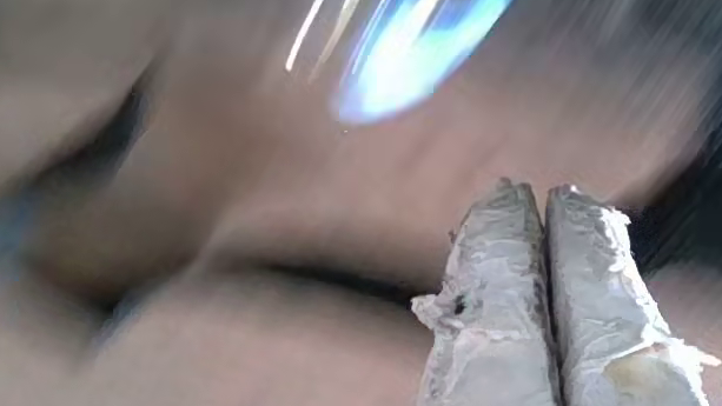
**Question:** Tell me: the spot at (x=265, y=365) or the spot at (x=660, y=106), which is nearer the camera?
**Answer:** spot at (x=660, y=106)

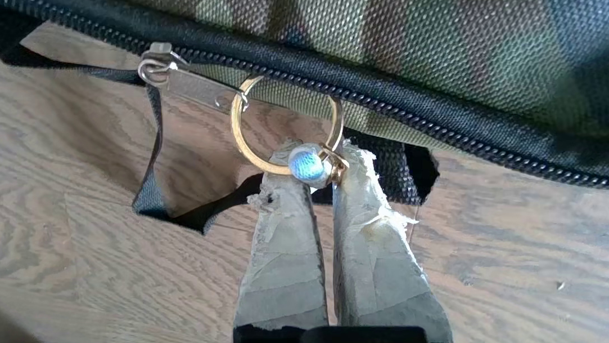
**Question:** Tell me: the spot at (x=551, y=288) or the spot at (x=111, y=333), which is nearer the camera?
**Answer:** spot at (x=551, y=288)

